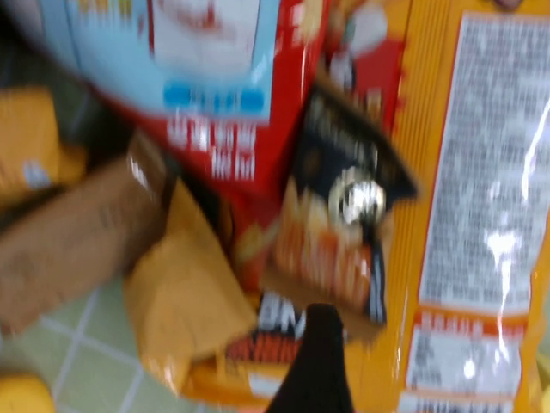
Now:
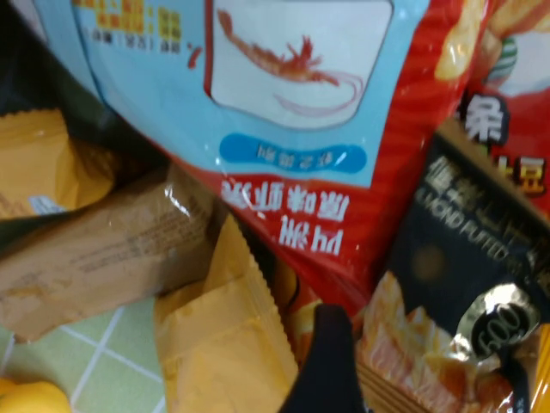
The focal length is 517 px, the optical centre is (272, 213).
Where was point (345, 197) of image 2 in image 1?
[253, 130]
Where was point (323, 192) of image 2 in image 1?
[238, 126]
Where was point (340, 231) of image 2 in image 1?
[253, 158]
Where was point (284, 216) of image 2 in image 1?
[213, 148]
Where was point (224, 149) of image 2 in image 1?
[166, 96]
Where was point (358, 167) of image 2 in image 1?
[259, 105]
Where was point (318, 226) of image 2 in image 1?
[237, 155]
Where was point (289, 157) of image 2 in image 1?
[211, 100]
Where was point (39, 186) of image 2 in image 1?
[29, 155]
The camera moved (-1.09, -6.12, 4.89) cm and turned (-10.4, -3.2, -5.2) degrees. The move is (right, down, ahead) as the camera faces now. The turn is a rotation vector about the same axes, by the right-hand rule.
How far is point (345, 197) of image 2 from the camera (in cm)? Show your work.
In image 1: (253, 130)
Lens distortion: small
With the camera's turn undone = (253, 130) rotated by (10.4, 3.2, 5.2) degrees = (294, 30)
Disparity in y = 30 - 197 = -167 px
Pixels from centre = 30 - 213 = -183 px
Depth = (focal length * move down - pixels from centre * move ahead) / disparity = (517 * (-6.12) - (-183) * 4.89) / (-167) = (-3164.04 - (-894.87)) / (-167) = -2269.17 / (-167) = 13.6 cm
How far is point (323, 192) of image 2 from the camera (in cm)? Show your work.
In image 1: (238, 126)
Lens distortion: small
With the camera's turn undone = (238, 126) rotated by (10.4, 3.2, 5.2) degrees = (279, 24)
Disparity in y = 24 - 192 = -168 px
Pixels from centre = 24 - 213 = -189 px
Depth = (focal length * move down - pixels from centre * move ahead) / disparity = (517 * (-6.12) - (-189) * 4.89) / (-168) = (-3164.04 - (-924.21)) / (-168) = -2239.83 / (-168) = 13.3 cm
